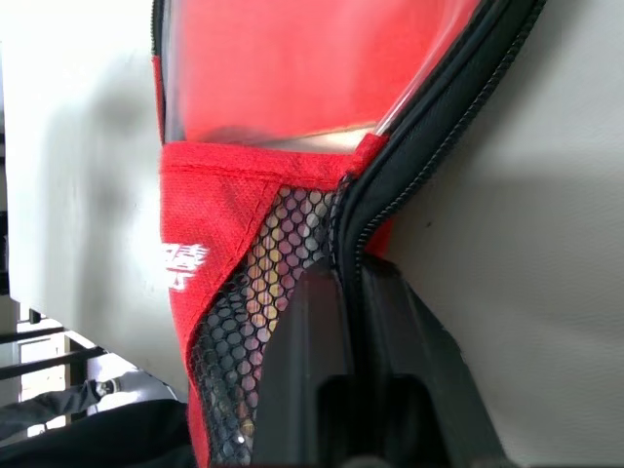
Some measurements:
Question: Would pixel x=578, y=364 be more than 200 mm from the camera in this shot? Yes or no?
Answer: No.

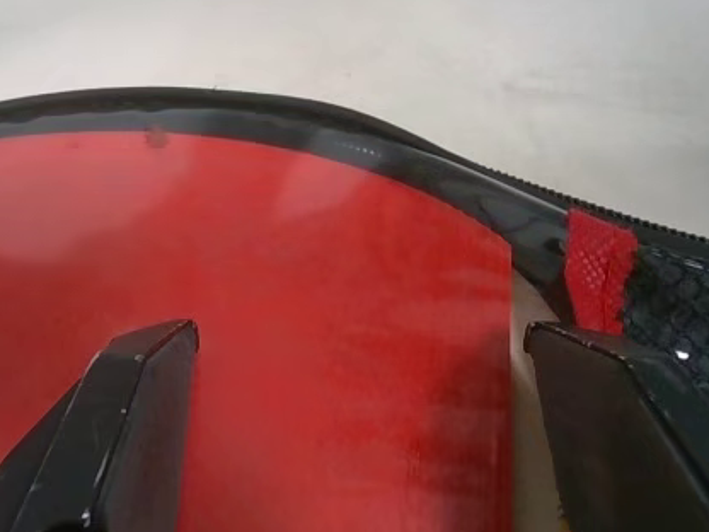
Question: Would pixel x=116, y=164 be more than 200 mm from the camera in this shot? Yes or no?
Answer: No.

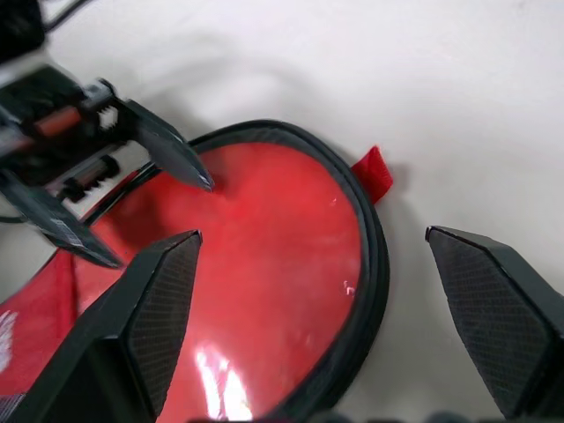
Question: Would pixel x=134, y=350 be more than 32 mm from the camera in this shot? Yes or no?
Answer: Yes.

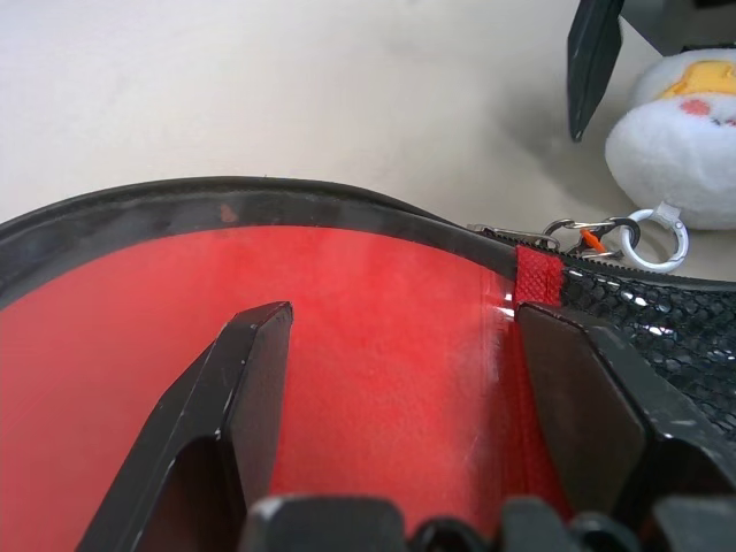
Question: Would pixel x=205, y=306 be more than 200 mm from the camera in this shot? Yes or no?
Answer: No.

